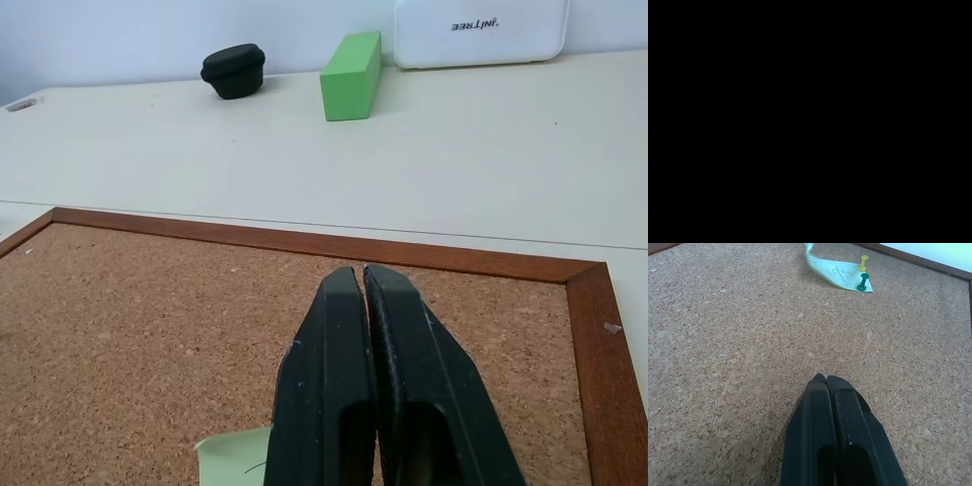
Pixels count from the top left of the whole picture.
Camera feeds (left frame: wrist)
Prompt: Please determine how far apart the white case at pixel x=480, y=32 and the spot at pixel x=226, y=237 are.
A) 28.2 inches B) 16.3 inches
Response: B)

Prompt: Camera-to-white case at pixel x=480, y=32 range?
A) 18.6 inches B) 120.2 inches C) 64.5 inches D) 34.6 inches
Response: A)

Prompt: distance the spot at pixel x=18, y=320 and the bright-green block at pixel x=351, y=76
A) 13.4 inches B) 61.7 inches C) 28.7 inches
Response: A)

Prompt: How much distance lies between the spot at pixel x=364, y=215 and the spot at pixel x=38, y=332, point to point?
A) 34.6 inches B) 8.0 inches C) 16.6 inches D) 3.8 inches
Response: B)

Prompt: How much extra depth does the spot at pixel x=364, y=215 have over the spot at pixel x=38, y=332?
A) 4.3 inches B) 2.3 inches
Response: B)

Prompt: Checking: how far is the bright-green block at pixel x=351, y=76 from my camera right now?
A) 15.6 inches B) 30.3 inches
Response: A)

